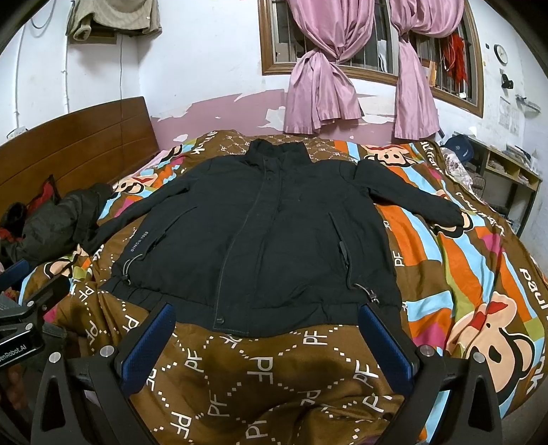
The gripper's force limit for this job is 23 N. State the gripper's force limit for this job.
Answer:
The gripper's force limit is 23 N.
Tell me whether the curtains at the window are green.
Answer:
No, the curtains are pink.
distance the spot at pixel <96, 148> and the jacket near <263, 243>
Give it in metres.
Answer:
1.114 metres.
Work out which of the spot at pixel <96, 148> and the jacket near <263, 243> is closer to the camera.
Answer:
The jacket near <263, 243>.
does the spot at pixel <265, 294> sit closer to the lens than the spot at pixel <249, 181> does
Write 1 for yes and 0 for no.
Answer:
1
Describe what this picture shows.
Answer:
A black zip-up jacket lies spread out on a bed with a colorful brown patterned cover, with black and blue gripper fingers in the foreground and a window with pink curtains behind.
